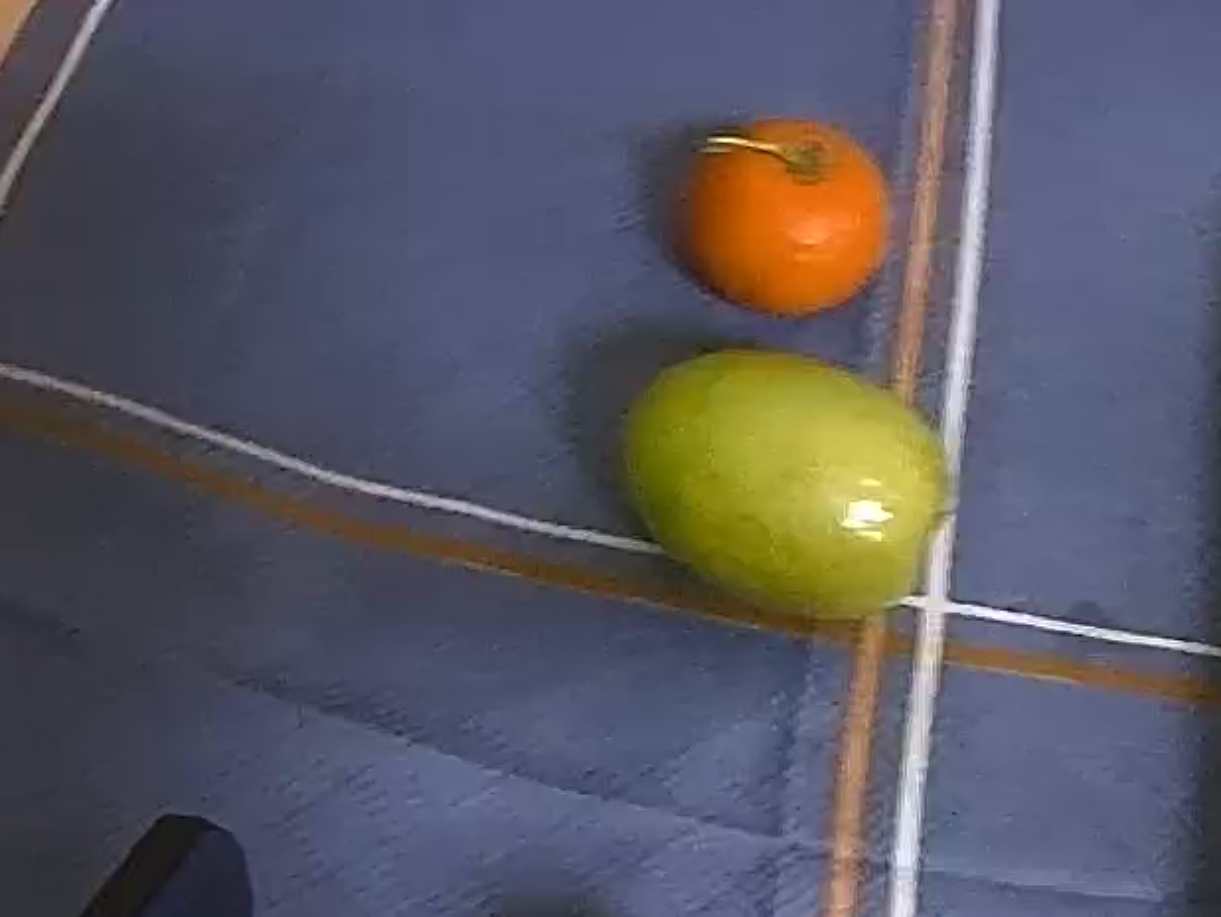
| the small orange at (783, 226) - width | 36 millimeters |
| the green fruit at (773, 475) - width | 49 millimeters |
| the green fruit at (773, 475) z distance from camera | 176 millimeters |
